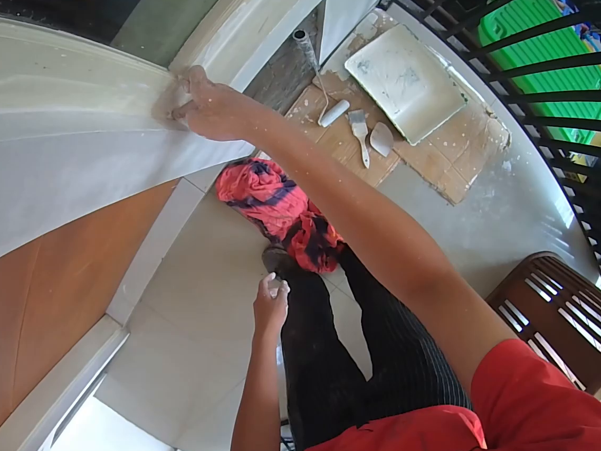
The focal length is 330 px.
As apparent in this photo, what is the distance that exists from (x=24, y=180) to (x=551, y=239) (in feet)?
5.497

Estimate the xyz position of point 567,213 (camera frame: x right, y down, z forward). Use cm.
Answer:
(120.0, -10.2, 108.9)

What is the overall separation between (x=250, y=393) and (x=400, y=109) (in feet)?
3.100

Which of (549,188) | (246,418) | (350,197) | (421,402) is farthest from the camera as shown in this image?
(549,188)

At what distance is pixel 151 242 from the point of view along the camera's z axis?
3.709 ft

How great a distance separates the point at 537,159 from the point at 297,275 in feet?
3.489

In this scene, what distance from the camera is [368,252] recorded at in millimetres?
314

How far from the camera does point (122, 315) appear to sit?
1.237 m

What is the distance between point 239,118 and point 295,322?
64.2 cm

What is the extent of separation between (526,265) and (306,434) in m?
1.205

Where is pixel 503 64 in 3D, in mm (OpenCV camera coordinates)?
(740, -601, 897)

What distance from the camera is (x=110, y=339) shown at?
3.806 feet

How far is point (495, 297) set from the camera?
118.2cm

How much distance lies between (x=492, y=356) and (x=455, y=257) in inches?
43.19

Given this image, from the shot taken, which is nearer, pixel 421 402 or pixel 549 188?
pixel 421 402

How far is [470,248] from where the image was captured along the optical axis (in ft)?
3.809

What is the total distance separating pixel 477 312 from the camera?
0.761 ft

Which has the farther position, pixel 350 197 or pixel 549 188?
pixel 549 188

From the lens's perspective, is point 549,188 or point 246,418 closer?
point 246,418

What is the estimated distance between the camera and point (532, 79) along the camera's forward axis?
88.3cm

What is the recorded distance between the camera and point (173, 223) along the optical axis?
112.1 cm

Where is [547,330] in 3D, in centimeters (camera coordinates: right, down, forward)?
(86.2, 31.5, 83.0)

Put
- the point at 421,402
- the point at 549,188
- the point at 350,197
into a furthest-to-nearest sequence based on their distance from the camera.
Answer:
the point at 549,188 > the point at 421,402 > the point at 350,197
